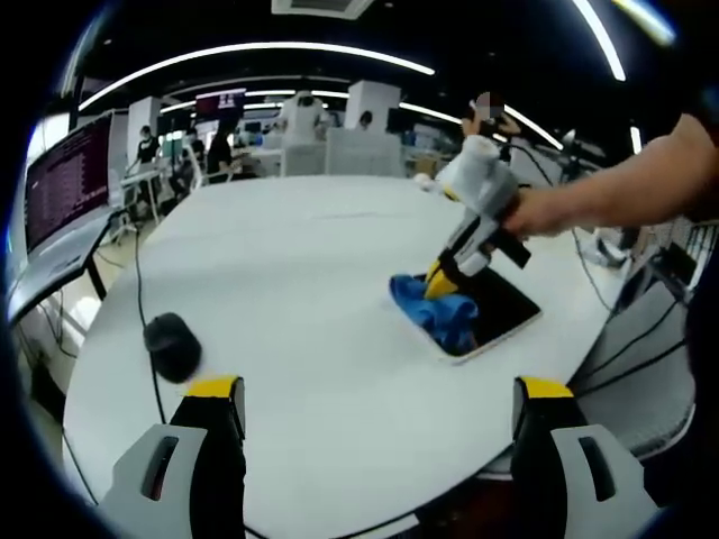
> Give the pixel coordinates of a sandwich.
Can't see any sandwich
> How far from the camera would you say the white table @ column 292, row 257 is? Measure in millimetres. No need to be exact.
387
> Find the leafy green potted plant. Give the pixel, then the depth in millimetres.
Leafy green potted plant not visible
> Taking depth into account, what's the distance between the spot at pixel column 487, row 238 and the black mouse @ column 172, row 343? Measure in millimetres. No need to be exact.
344
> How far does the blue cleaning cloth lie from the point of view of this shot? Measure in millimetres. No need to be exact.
272
